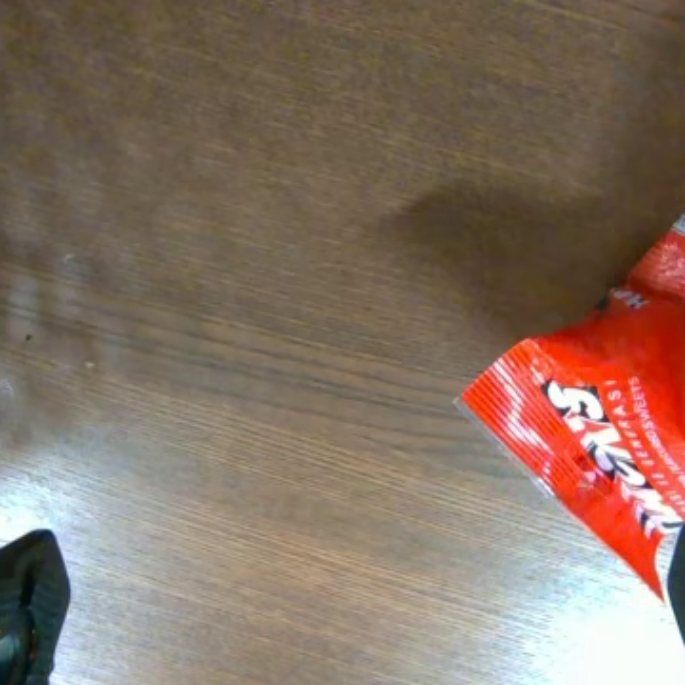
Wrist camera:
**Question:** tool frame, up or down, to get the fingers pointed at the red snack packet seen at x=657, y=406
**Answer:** down

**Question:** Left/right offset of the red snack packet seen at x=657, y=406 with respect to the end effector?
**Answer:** right 8.4 centimetres

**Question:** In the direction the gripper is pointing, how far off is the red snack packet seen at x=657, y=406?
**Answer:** approximately 8.4 centimetres

